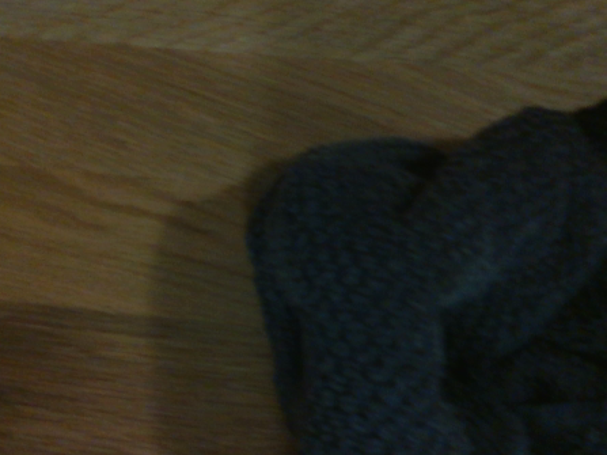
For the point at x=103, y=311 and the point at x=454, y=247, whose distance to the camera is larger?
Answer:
The point at x=103, y=311
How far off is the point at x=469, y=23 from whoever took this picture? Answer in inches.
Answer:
12.0 inches
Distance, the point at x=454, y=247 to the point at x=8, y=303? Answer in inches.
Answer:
6.4 inches
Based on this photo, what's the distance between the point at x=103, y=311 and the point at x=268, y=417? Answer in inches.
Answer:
2.7 inches
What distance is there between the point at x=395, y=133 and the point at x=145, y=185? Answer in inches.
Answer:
3.6 inches
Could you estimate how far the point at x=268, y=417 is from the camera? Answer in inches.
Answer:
11.0 inches
